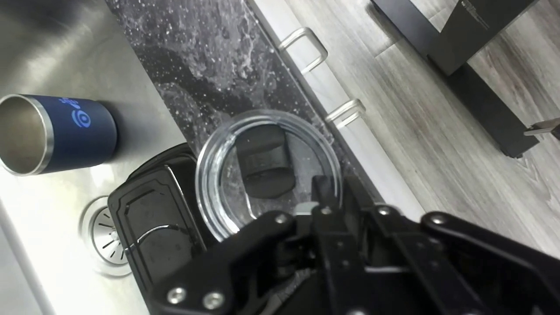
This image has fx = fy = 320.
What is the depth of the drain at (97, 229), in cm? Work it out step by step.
True span: about 10.9 cm
Edge pixels: (89, 204), (113, 275)
Apparent span = sqrt((113 - 89)^2 + (275 - 204)^2) = 75 px
Distance from the camera = focal length * true span / apparent span = 320 * 10.9 / 75 = 46.5 cm
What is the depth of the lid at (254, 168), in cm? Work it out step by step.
True span: about 8.8 cm
Edge pixels: (196, 189), (328, 143)
Apparent span = sqrt((328 - 196)^2 + (189 - 143)^2) = 140 px
Distance from the camera = focal length * true span / apparent span = 320 * 8.8 / 140 = 20.1 cm
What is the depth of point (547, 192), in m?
0.795
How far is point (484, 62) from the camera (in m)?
0.830
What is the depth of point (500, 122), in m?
0.803
